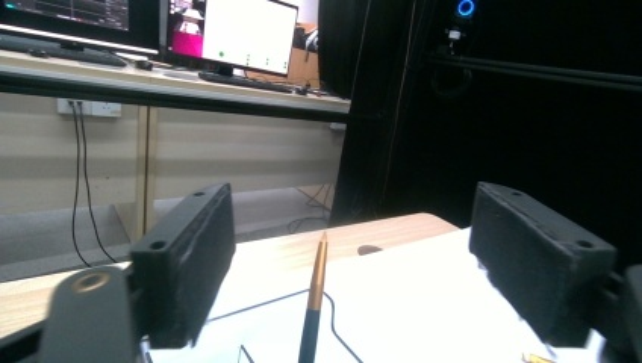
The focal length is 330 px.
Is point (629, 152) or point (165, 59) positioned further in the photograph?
point (165, 59)

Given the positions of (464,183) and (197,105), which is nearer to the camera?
(197,105)

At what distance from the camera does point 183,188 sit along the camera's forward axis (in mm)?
1453

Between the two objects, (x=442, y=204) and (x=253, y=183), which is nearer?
(x=442, y=204)

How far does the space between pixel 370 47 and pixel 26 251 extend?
158.7 cm

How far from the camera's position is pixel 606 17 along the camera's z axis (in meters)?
0.988

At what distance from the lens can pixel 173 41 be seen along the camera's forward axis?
58.47 inches

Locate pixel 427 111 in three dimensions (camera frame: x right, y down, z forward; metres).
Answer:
(0.496, -0.328, 1.532)

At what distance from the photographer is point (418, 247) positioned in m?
0.479

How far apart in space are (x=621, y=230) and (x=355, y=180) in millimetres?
945

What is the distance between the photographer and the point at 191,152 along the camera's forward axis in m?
1.413

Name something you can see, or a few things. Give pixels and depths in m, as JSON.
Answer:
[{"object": "thin dark shaft", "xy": [312, 303], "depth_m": 0.171}]

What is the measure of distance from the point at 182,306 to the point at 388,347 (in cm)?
26.1

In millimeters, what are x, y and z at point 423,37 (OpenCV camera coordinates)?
(427, -607, 1374)

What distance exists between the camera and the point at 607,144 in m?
0.974

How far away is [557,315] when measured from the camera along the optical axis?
7.0cm

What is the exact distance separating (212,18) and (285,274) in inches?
60.46

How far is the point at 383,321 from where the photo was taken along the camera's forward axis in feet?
1.031
